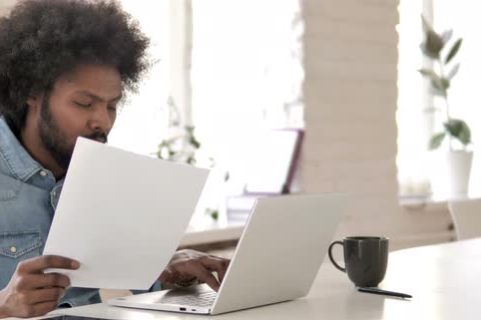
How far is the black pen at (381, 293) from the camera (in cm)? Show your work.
Edge pixels: (357, 288), (413, 296)
Real span across the line of sight ~ 10.4 cm
Span in pixels = sqrt((413 - 357)**2 + (296 - 288)**2) = 57 px
Focal length ~ 1330 px
Depth = focal length * real span / span in pixels = 1330 * 10.4 / 57 = 242.7 cm
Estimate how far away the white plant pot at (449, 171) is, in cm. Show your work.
Edge pixels: (452, 150), (452, 199)
Real span across the line of sight ~ 21.8 cm
Span in pixels = 199 - 150 = 49 px
Depth = focal length * real span / span in pixels = 1330 * 21.8 / 49 = 591.7 cm
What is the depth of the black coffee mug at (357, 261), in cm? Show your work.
Edge pixels: (328, 256), (388, 256)
Real span across the line of sight ~ 11.6 cm
Span in pixels = 388 - 328 = 60 px
Depth = focal length * real span / span in pixels = 1330 * 11.6 / 60 = 257.1 cm
